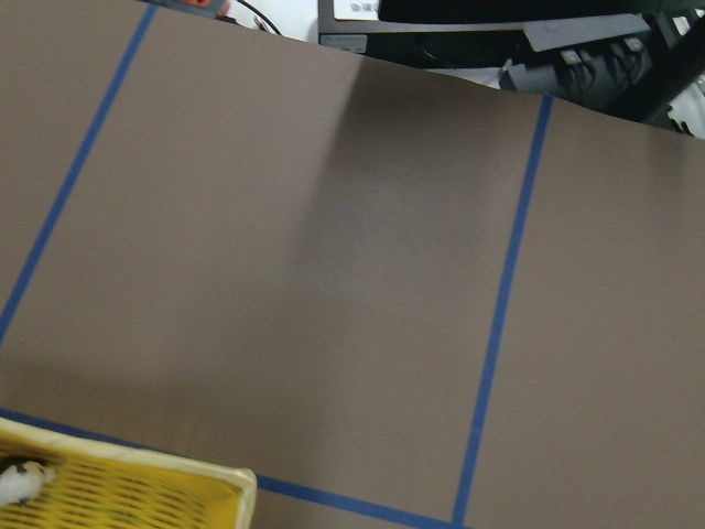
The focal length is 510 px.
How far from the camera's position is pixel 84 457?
0.369 m

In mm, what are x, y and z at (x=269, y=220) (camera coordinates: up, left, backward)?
(37, 74, -451)

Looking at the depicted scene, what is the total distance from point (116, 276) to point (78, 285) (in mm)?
31

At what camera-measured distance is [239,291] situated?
43.5 centimetres

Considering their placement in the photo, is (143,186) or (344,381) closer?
(344,381)

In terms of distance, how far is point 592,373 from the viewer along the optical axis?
0.433m

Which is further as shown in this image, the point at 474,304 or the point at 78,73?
the point at 78,73

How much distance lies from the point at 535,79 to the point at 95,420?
547mm

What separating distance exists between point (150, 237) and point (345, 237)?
0.170 m

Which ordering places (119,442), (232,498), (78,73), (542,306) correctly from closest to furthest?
(232,498) → (119,442) → (542,306) → (78,73)

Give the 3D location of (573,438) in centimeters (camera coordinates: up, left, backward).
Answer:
(-14.5, -18.2, -41.9)

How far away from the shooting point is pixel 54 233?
17.27 inches

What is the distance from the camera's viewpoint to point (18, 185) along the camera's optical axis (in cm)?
44.8

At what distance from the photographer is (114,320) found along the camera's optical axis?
42.3 centimetres

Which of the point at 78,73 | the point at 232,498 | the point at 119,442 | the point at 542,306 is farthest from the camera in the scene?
the point at 78,73

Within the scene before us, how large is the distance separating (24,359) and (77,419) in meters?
0.067

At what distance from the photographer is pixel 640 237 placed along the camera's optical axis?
1.527 feet

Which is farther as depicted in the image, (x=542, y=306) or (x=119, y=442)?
(x=542, y=306)

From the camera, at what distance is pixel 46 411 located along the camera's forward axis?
40.3cm

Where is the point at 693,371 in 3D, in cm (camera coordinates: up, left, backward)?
(-9.5, -29.5, -43.8)

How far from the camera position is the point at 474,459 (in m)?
0.412

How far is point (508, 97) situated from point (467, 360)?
258 mm

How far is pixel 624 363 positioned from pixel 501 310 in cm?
11.3
